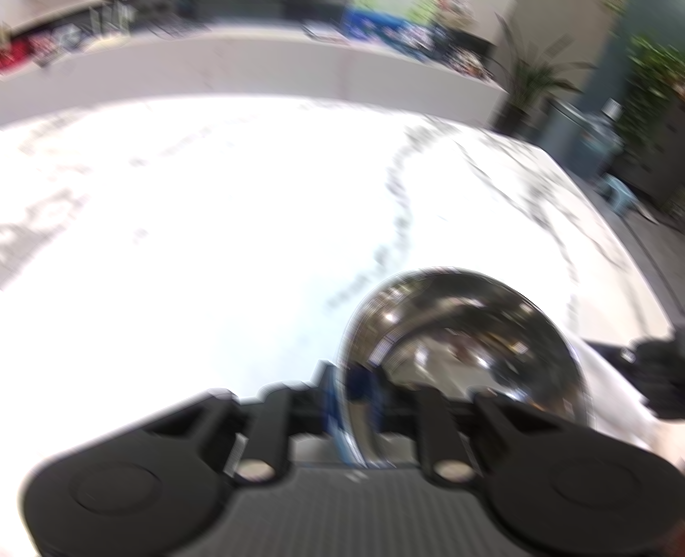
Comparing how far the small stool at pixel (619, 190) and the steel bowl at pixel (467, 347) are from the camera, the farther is the small stool.
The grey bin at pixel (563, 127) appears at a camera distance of 1320 millimeters.
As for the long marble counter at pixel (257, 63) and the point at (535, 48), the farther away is the point at (535, 48).
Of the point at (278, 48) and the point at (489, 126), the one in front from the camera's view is the point at (278, 48).
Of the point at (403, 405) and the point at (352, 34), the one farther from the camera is the point at (352, 34).
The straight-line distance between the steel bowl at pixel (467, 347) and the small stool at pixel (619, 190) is 2128 millimeters.
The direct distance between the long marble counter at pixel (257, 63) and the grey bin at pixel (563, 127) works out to 1431 millimeters.
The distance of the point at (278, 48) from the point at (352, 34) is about 385 millimeters.
